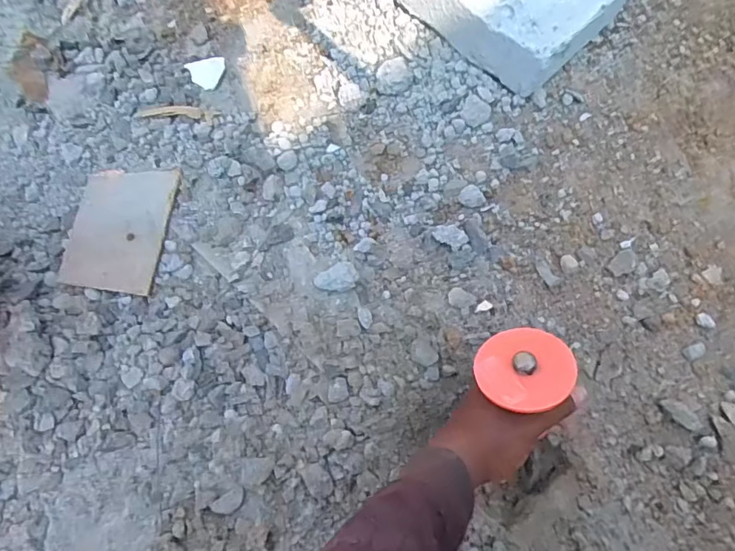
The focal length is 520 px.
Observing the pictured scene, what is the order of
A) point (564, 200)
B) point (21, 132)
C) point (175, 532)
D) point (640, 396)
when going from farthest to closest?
1. point (21, 132)
2. point (564, 200)
3. point (640, 396)
4. point (175, 532)

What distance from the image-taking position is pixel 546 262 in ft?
1.92

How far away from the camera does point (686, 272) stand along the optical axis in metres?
0.57

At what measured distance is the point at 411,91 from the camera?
24.33 inches

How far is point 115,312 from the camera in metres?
0.59

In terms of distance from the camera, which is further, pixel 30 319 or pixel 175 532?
pixel 30 319

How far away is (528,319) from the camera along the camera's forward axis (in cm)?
57.3

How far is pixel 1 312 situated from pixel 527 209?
0.59 metres

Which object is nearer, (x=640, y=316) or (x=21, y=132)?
(x=640, y=316)

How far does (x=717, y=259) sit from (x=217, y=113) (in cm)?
61.4

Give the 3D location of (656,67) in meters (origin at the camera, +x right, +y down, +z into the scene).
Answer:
(0.357, -0.256, 0.647)

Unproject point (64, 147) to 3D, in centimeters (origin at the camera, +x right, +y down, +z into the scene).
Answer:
(-37.6, -15.9, 65.1)

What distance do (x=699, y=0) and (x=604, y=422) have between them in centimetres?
57.5

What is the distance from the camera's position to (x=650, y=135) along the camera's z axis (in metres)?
0.61

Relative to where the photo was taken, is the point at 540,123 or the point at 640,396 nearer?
the point at 640,396

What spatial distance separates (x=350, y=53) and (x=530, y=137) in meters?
0.24

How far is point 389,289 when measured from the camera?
0.60 meters

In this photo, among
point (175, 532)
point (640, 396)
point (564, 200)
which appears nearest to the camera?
point (175, 532)

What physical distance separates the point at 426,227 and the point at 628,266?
0.736 ft

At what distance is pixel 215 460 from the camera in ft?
1.72

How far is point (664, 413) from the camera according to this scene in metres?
0.53

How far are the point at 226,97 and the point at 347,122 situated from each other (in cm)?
16.8

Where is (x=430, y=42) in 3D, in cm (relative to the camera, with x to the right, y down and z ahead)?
(7.6, -28.2, 63.5)
